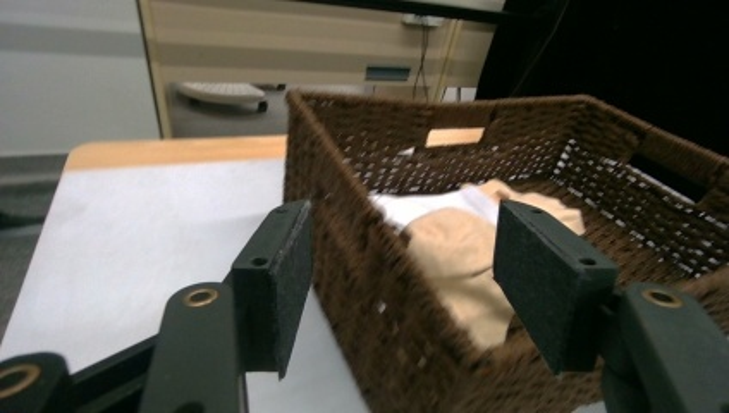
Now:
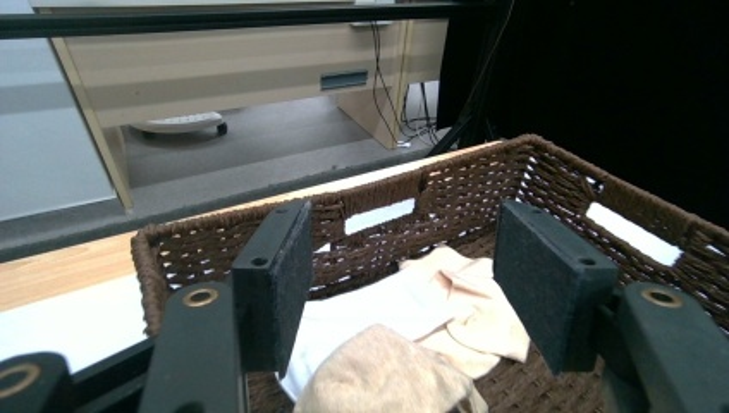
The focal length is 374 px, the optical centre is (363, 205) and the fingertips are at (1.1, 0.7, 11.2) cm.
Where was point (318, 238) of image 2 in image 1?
[407, 140]
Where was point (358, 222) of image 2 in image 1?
[437, 137]
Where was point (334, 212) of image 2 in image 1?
[424, 118]
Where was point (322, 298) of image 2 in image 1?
[398, 196]
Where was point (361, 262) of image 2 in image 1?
[432, 175]
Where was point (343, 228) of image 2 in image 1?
[426, 136]
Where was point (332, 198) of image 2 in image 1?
[425, 105]
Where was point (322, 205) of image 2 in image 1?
[417, 109]
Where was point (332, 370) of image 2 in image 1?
[421, 225]
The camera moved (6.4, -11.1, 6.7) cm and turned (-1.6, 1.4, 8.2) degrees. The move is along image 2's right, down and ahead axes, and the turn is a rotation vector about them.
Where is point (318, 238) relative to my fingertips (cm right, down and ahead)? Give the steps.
Match in image 1: (407, 140)
Lens distortion: small
Corrected for the turn = (407, 140) rotated by (1.6, -1.4, -8.2) degrees = (388, 124)
Shift in y = 124 − 238 = -114 px
Pixels from centre = 124 − 205 = -81 px
Depth = (focal length × move down − pixels from centre × move ahead) / shift = (374 × (-11.1) − (-81) × 6.7) / (-114) = (-4151.4 − (-542.7)) / (-114) = -3608.7 / (-114) = 31.7 cm
Right of the camera = (x − centre x) × depth / focal length = (318 − 363) × 31.7 / 374 = -3.8 cm
Down from the camera = (y − centre y) × depth / focal length = (238 − 205) × 31.7 / 374 = 2.8 cm
From the fingertips = (right, down, depth) − fingertips = (-3.8, 2.8, 31.7) − (1.1, 0.7, 11.2) = (-4.9, 2.1, 20.5) cm
Between the fingers? no
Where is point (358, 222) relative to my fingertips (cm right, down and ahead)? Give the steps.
Match in image 1: (437, 137)
Lens distortion: small
Corrected for the turn = (437, 137) rotated by (1.6, -1.4, -8.2) degrees = (417, 117)
Shift in y = 117 − 222 = -105 px
Pixels from centre = 117 − 205 = -88 px
Depth = (focal length × move down − pixels from centre × move ahead) / shift = (374 × (-11.1) − (-88) × 6.7) / (-105) = (-4151.4 − (-589.6)) / (-105) = -3561.8 / (-105) = 33.9 cm
Right of the camera = (x − centre x) × depth / focal length = (358 − 363) × 33.9 / 374 = -0.5 cm
Down from the camera = (y − centre y) × depth / focal length = (222 − 205) × 33.9 / 374 = 1.5 cm
From the fingertips = (right, down, depth) − fingertips = (-0.5, 1.5, 33.9) − (1.1, 0.7, 11.2) = (-1.6, 0.8, 22.7) cm
Between the fingers? no
